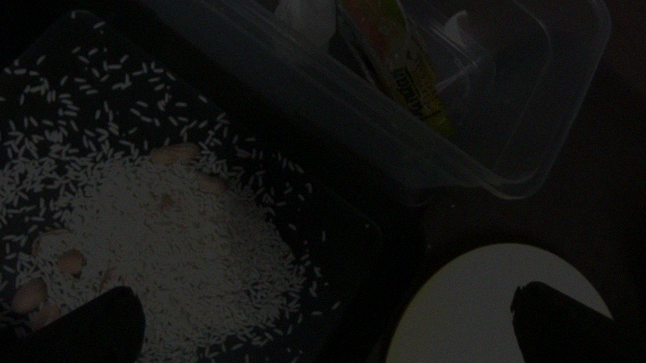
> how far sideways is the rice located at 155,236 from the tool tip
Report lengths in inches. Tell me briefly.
Approximately 4 inches to the left.
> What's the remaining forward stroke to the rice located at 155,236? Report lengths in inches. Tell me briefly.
5 inches more.
